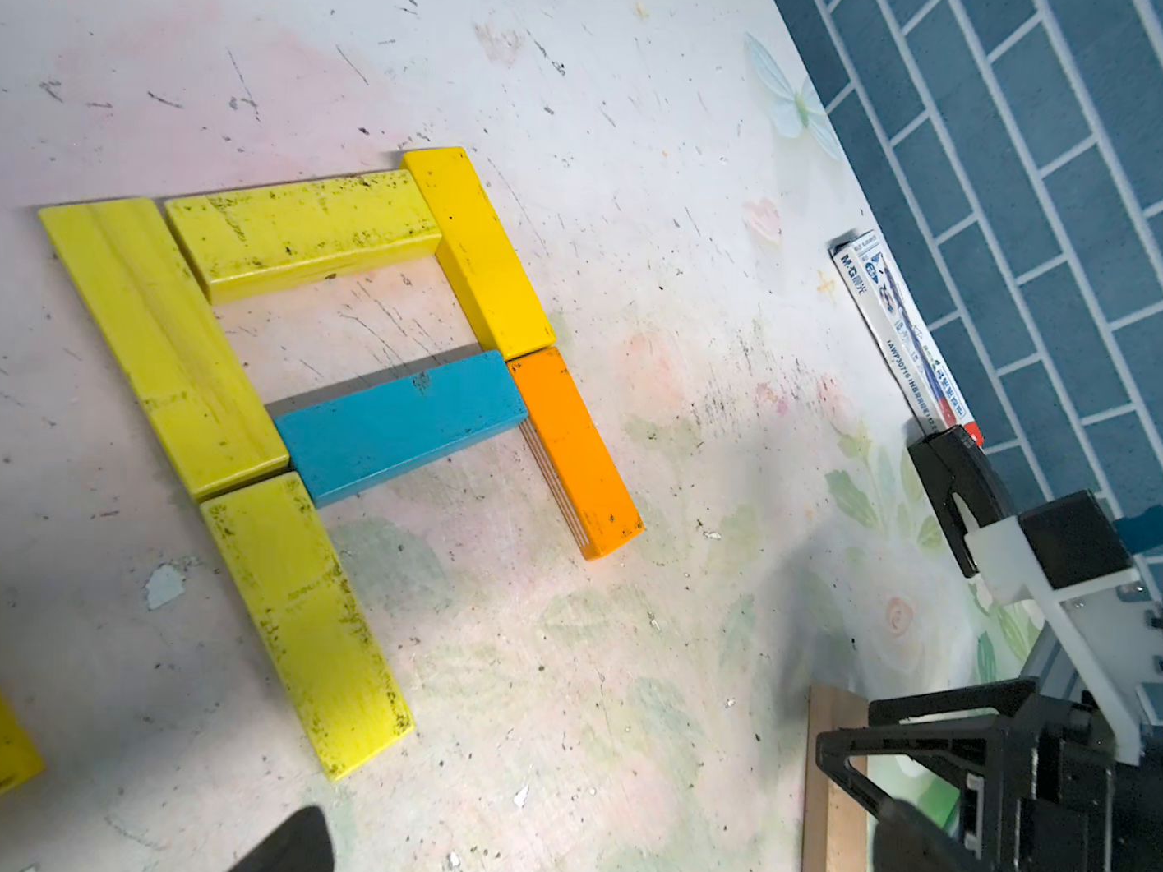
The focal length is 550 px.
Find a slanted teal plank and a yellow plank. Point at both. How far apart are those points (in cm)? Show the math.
Slanted teal plank: at (359, 439), depth ≈ 19.4 cm
Yellow plank: at (113, 241), depth ≈ 16.9 cm
Difference in the image plane ≈ 8.4 cm
Depth difference = 19.4 - 16.9 = 2.5 cm
Straight-line distance = sqrt(difference in the image plane^2 + depth difference^2) = sqrt(8.4^2 + 2.5^2) = 8.8 cm
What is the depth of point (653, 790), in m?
0.24
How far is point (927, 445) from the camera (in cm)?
40.6
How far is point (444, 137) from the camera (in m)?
0.26
